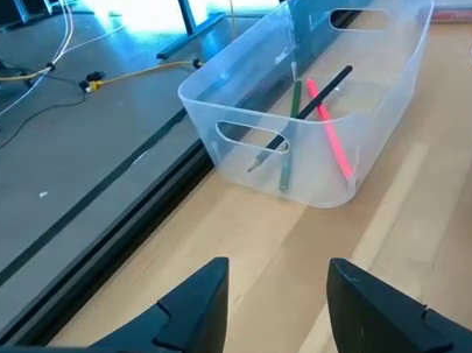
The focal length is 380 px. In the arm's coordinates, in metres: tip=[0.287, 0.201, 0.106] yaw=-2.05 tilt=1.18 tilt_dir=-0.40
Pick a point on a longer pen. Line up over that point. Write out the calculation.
Longer pen: at (279, 140)
Spot straight below the gripper: below the image
Error right in the image ≈ 0.000 m
Error up in the image ≈ 0.153 m
Image right, in the arm's axes = (cos(yaw), sin(yaw)) = (cos(-2.05), sin(-2.05)) = (-0.461, -0.887)
Image up, in the arm's axes = (-sin(yaw), cos(yaw)) = (0.887, -0.461)
Move = error right * image right + error up * image up = 0.000 * (-0.461, -0.887) + 0.153 * (0.887, -0.461) = (0.136, -0.071) m
Goal = tip + move = (0.287, 0.201) + (0.136, -0.071) = (0.423, 0.130) m
Length of the move = sqrt(0.136^2 + (-0.071)^2) = 0.153 m
Already lined up (within 0.02 m)? 0.153 >= 0.02, so no
